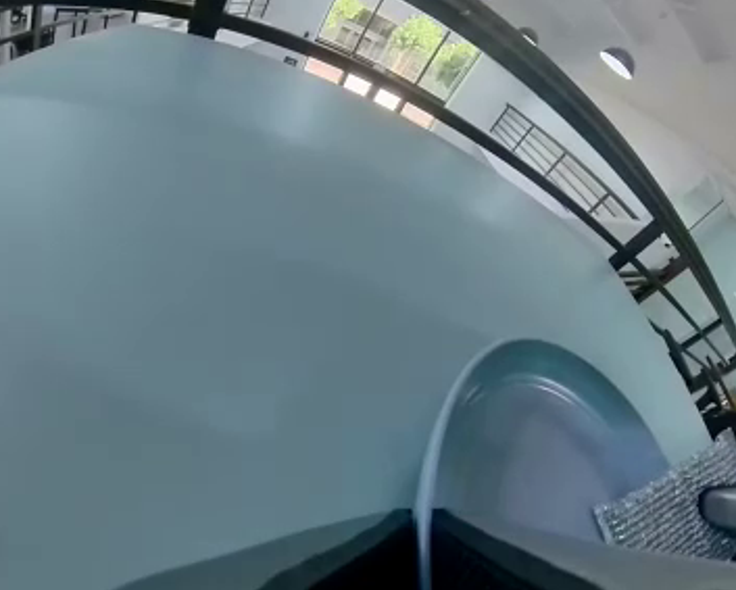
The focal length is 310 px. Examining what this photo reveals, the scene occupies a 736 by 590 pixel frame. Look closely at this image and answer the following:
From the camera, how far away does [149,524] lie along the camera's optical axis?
0.07 meters

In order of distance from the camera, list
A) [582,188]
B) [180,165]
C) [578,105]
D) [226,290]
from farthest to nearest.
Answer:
[582,188], [578,105], [180,165], [226,290]

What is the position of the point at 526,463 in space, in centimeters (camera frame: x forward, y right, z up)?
(13.8, 8.4, -8.9)

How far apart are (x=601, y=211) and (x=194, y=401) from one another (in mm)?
5614

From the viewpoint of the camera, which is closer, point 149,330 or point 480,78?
point 149,330

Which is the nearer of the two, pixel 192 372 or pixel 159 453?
pixel 159 453

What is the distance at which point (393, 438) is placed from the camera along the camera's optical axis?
0.424ft

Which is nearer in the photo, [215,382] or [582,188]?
[215,382]

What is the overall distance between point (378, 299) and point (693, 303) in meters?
4.99

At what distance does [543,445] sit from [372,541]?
12.9cm

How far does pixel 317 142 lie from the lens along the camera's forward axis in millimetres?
307

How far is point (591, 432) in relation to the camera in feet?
0.56

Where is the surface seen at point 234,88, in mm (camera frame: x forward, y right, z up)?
(325, -150, 232)

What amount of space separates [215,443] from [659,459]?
0.28 meters

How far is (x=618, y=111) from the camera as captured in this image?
3.79 meters

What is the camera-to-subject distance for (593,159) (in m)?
4.23

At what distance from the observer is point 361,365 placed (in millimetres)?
150

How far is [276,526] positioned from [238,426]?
1.51 inches

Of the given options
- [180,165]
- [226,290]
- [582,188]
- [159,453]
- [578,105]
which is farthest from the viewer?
[582,188]

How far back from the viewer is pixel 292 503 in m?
0.10

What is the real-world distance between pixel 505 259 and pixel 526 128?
6792 millimetres

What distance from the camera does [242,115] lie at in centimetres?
28.3

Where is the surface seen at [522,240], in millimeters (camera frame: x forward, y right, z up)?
(413, 212, 82)
